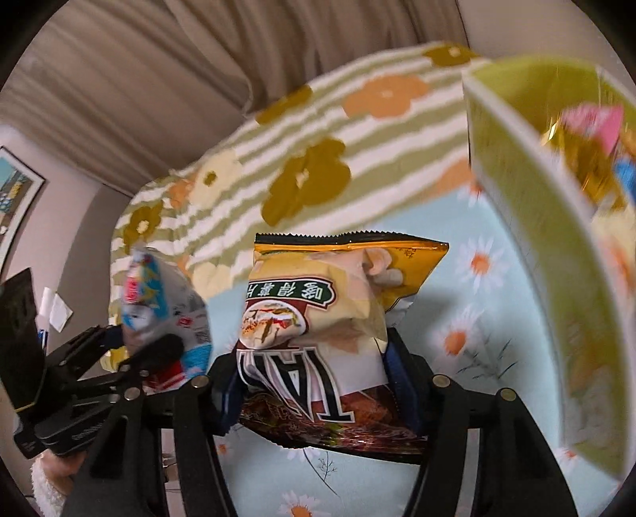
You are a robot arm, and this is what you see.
Depth estimate for the surface at (367, 213), please. [mm] Number only.

489

Depth estimate for the surface at (220, 418), please. [mm] Number only.

64

Depth estimate for the surface at (175, 148), please. [mm] Number only.

1116

Depth estimate for the surface at (202, 122), please. [mm] Number only.

1016

Depth estimate for the surface at (276, 327), please. [mm] Number only.

88

Depth estimate for the surface at (253, 187), please. [mm] Number only.

719

